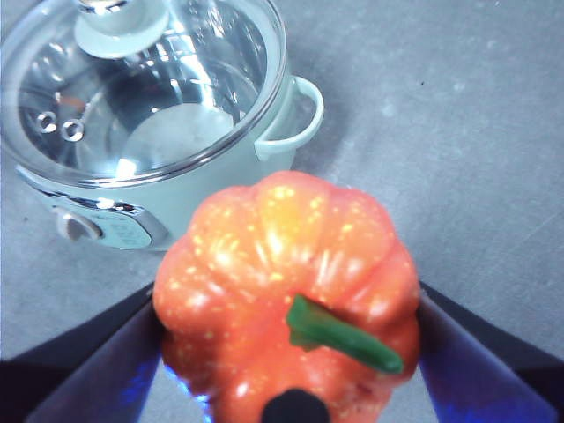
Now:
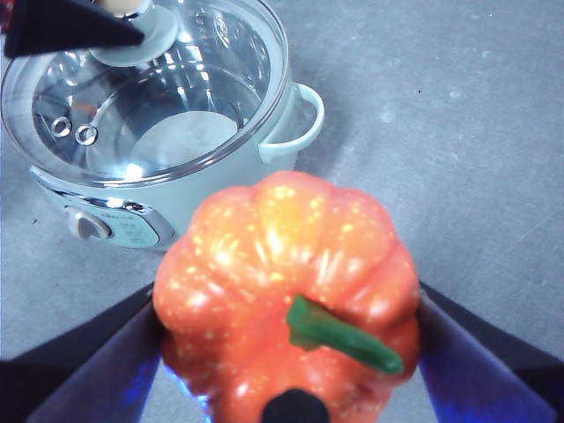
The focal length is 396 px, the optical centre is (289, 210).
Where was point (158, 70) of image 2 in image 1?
[149, 62]
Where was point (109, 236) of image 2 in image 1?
[100, 237]
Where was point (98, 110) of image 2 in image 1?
[87, 105]
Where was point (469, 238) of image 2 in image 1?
[473, 237]
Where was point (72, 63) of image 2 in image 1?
[58, 55]
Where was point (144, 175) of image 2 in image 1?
[136, 174]
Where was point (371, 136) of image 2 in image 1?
[372, 130]
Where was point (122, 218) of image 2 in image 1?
[113, 220]
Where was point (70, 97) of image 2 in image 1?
[56, 93]
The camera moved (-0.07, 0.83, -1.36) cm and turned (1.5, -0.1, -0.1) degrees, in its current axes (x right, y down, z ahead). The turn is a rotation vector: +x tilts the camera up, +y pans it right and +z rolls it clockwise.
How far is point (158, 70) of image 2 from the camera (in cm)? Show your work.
Same point in image 1: (149, 62)
Lens distortion: small
Without the rotation = (149, 62) rotated by (-1.5, 0.1, 0.1) degrees = (151, 74)
Shift in x = 151 − 158 = -7 px, too small to triangulate
Estimated depth ≈ 42.9 cm
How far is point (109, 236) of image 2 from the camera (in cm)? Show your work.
Same point in image 1: (100, 237)
Lens distortion: small
Without the rotation = (100, 237) rotated by (-1.5, 0.1, 0.1) degrees = (100, 247)
Shift in y = 247 − 236 = 11 px
Pixels from centre = 247 − 210 = 37 px
Depth = (focal length × move down − pixels from centre × move ahead) ÷ shift = (396 × 0.83 − 37 × (-1.36)) ÷ 11 = (328.68 − (-50.32)) ÷ 11 = 379 ÷ 11 = 34.5 cm
